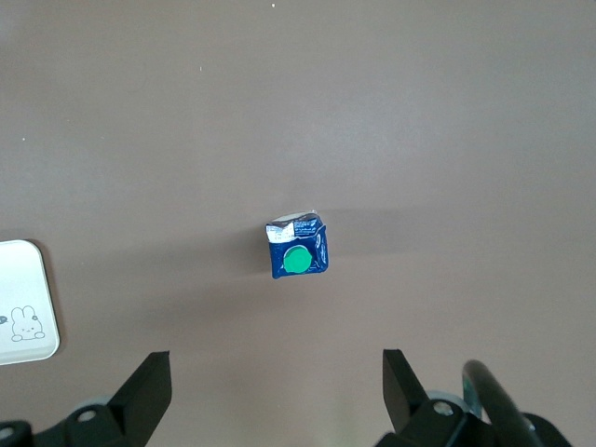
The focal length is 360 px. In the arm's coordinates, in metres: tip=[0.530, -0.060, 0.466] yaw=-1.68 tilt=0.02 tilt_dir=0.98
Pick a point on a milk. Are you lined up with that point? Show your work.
Milk: pixel (298, 250)
Spot straight below the gripper: (293, 251)
Error right in the picture ≈ 0.006 m
Error up in the picture ≈ 0.002 m
Picture right, in the arm's axes = (cos(yaw), sin(yaw)) = (cos(-1.68), sin(-1.68)) = (-0.109, -0.994)
Picture up, in the arm's axes = (-sin(yaw), cos(yaw)) = (0.994, -0.109)
Move = error right × picture right + error up × picture up = 0.006 × (-0.109, -0.994) + 0.002 × (0.994, -0.109) = (0.001, -0.006) m
Goal = tip + move = (0.530, -0.060) + (0.001, -0.006) = (0.531, -0.066) m
Distance to move = √(0.001² + (-0.006)²) = 0.006 m
Lined up (within 0.02 m)? 0.006 < 0.02, so yes
